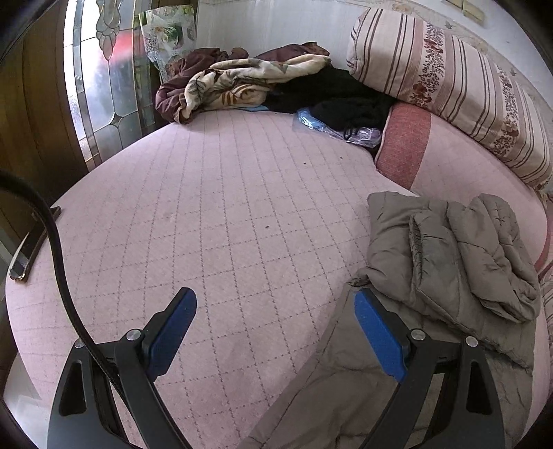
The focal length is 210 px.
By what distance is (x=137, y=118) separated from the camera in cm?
66.4

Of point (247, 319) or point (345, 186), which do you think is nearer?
point (247, 319)

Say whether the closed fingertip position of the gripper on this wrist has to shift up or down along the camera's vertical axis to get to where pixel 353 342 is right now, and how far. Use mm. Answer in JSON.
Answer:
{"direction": "down", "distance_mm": 64}

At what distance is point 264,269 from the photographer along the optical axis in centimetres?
24.4

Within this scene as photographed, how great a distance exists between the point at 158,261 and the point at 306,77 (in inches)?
24.74

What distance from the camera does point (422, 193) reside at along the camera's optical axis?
0.451 metres

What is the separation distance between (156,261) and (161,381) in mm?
140

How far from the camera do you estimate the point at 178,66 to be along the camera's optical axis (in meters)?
0.542

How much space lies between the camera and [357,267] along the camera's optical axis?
0.263 meters

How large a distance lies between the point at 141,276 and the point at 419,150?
0.611 m

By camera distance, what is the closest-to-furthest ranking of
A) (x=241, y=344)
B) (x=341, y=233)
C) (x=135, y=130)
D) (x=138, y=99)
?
1. (x=241, y=344)
2. (x=341, y=233)
3. (x=138, y=99)
4. (x=135, y=130)

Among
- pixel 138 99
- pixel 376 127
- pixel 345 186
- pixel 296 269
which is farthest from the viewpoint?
pixel 138 99

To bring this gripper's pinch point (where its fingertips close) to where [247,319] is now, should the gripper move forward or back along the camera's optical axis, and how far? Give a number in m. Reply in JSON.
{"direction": "forward", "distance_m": 0.070}

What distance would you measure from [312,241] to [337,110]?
0.425 meters

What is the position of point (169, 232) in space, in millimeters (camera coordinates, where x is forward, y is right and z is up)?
(258, -141, -2)

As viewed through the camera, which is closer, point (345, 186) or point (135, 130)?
point (345, 186)

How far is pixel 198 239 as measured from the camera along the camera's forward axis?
25.8cm

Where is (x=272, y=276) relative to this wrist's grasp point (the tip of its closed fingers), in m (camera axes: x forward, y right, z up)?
(0.109, -0.003, -0.017)

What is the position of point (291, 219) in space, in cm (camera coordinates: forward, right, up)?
(30.4, 2.3, 1.6)

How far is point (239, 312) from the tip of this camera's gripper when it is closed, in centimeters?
9.6

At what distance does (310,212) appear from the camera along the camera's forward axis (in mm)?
321

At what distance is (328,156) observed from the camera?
1.434 ft

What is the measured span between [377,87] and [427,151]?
230mm

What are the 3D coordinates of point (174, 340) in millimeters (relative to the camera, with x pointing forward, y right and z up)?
(78, -45, -49)

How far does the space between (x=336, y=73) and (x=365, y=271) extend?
0.600 meters

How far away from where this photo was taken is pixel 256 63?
44.4 cm

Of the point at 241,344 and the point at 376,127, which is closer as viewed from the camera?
the point at 241,344
